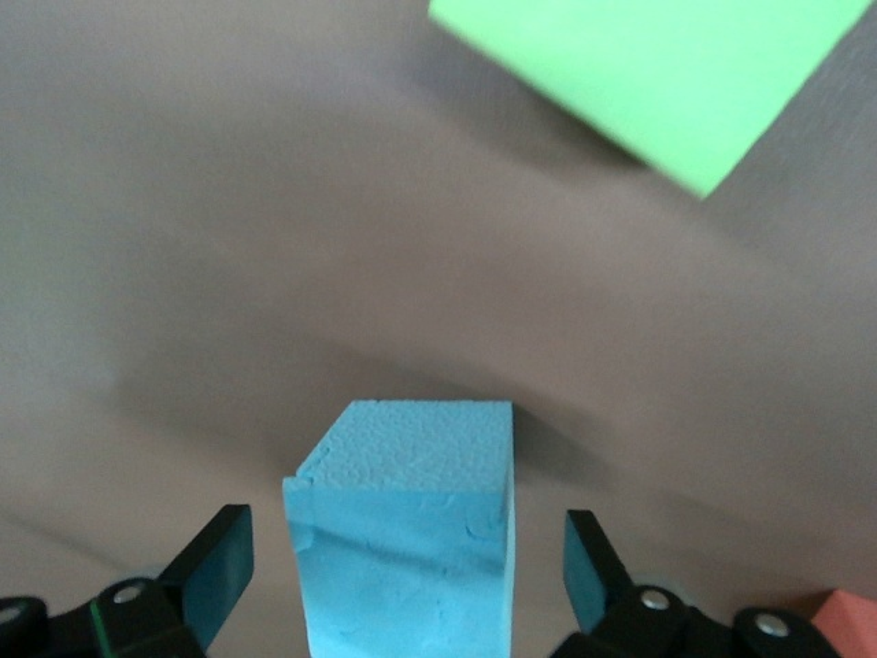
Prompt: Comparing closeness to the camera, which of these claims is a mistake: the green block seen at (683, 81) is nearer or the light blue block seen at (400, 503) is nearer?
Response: the light blue block is nearer

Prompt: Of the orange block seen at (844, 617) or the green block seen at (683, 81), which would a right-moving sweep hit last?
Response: the orange block

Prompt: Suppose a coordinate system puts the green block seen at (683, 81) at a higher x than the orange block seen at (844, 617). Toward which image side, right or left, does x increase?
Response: left

